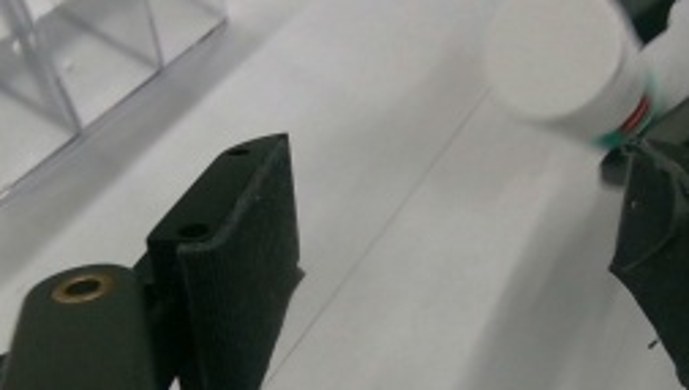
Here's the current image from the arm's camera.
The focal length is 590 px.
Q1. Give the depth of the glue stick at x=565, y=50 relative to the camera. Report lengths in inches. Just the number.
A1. 4.9

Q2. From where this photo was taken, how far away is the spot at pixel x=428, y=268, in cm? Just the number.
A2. 20.5

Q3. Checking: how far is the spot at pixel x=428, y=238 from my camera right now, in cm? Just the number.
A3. 21.2

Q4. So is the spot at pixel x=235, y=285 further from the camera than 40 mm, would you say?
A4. yes

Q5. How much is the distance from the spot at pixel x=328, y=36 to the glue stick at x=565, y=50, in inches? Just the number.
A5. 6.3

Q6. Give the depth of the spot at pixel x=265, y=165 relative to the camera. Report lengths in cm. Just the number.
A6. 10.2

